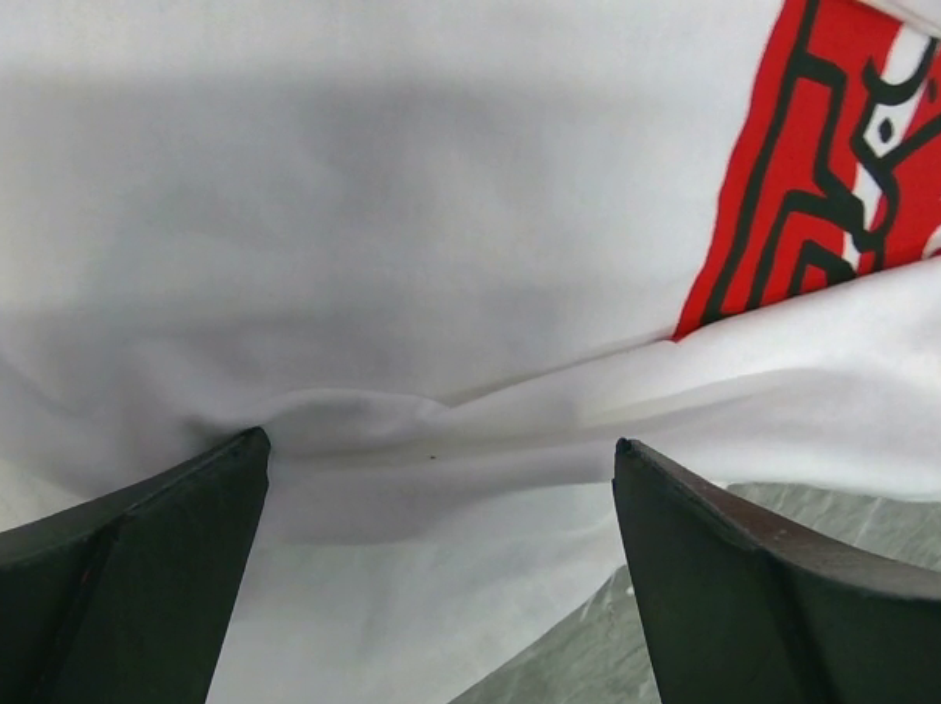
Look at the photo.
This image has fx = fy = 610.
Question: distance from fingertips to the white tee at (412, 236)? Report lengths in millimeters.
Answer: Around 54 mm

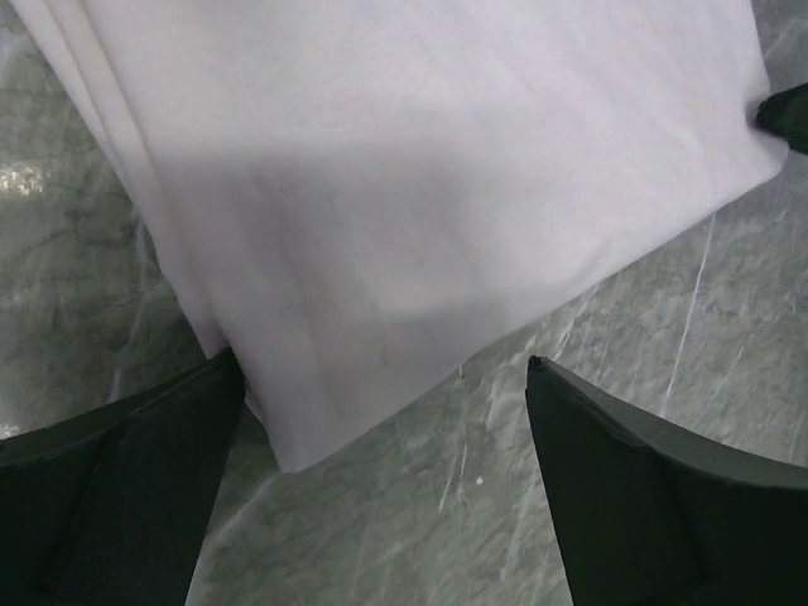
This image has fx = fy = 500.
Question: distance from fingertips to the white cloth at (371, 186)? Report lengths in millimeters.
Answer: Around 53 mm

